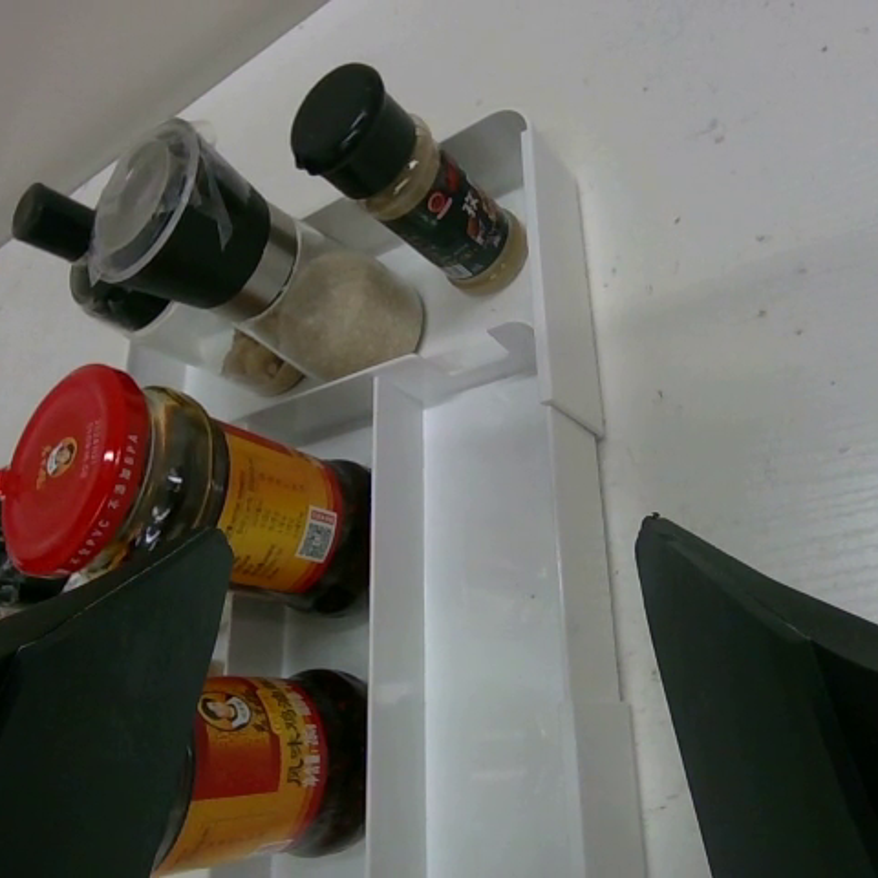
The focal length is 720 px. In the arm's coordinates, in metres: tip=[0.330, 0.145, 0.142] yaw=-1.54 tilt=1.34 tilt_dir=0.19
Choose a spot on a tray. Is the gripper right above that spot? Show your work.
Tray: at (481, 648)
Spot straight below the gripper: (651, 620)
Error right in the picture ≈ -0.065 m
Error up in the picture ≈ -0.003 m
Picture right, in the arm's axes = (cos(yaw), sin(yaw)) = (cos(-1.54), sin(-1.54)) = (0.031, -1.000)
Picture up, in the arm's axes = (-sin(yaw), cos(yaw)) = (1.000, 0.031)
Move = error right × picture right + error up × picture up = -0.065 × (0.031, -1.000) + (-0.003) × (1.000, 0.031) = (-0.005, 0.065) m
New position = tip + move = (0.330, 0.145) + (-0.005, 0.065) = (0.325, 0.210) m
Distance to move = √((-0.005)² + 0.065²) = 0.065 m
Lined up (within 0.02 m)? 0.065 ≥ 0.02, so no
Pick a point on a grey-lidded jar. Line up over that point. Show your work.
Grey-lidded jar: at (185, 233)
Spot straight below the gripper: (651, 620)
Error right in the picture ≈ -0.096 m
Error up in the picture ≈ 0.123 m
Picture right, in the arm's axes = (cos(yaw), sin(yaw)) = (cos(-1.54), sin(-1.54)) = (0.031, -1.000)
Picture up, in the arm's axes = (-sin(yaw), cos(yaw)) = (1.000, 0.031)
Move = error right × picture right + error up × picture up = -0.096 × (0.031, -1.000) + 0.123 × (1.000, 0.031) = (0.120, 0.100) m
New position = tip + move = (0.330, 0.145) + (0.120, 0.100) = (0.450, 0.245) m
Distance to move = √(0.120² + 0.100²) = 0.156 m
Lined up before the move (within 0.02 m)? 0.156 ≥ 0.02, so no
